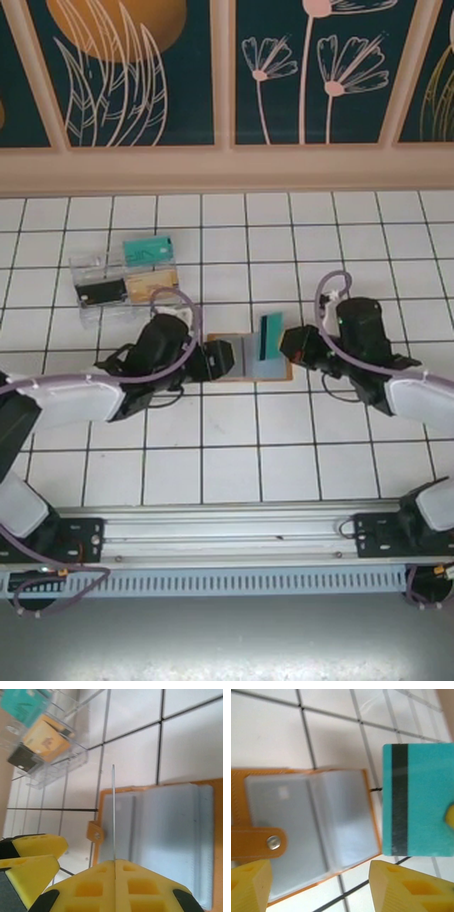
Prompt: Compared with the jaws, is the holder at pixel column 300, row 828 on the left or the right? Reply in plain English.
Response: Left, I think.

Prompt: Project the fingertip-to-holder at pixel column 300, row 828 vector onto the approach axis: how long is it (cm)? Reply in plain English.
Response: The holder at pixel column 300, row 828 is 5.9 cm ahead.

